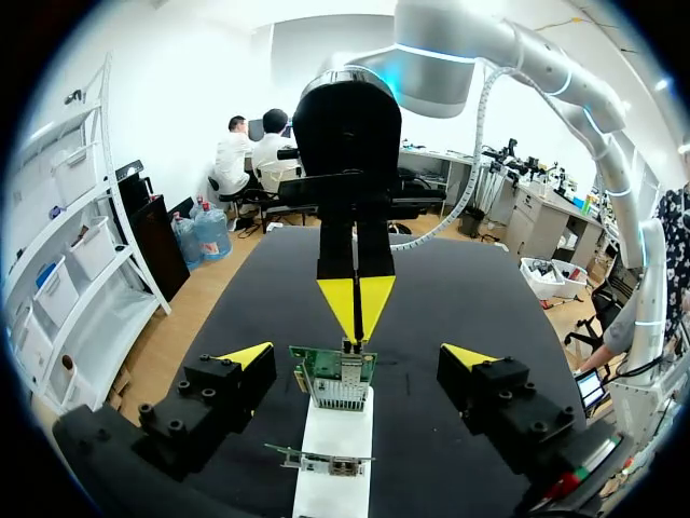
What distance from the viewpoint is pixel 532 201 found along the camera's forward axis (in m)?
1.364

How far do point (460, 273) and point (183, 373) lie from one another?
57.3cm

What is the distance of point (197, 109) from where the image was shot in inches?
59.36

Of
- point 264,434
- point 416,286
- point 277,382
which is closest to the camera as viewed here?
point 264,434

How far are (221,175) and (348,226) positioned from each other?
222.1cm

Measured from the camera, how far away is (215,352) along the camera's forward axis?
29.0cm

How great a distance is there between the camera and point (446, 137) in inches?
88.38

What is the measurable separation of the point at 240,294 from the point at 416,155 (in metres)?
2.498

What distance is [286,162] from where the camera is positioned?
65.72 inches

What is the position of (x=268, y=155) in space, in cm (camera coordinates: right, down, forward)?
(-72.4, -90.4, 164.8)

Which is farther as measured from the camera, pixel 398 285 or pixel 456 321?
pixel 398 285

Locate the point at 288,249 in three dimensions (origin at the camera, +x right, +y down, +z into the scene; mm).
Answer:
(-160, -34, 525)

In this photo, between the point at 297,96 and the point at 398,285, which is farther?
the point at 297,96

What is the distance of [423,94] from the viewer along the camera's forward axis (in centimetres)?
19.1

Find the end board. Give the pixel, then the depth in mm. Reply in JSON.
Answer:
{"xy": [335, 377], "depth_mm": 181}

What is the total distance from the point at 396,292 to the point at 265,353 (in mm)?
349

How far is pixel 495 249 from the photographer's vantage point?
56.2 cm

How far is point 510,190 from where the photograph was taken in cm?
192.8
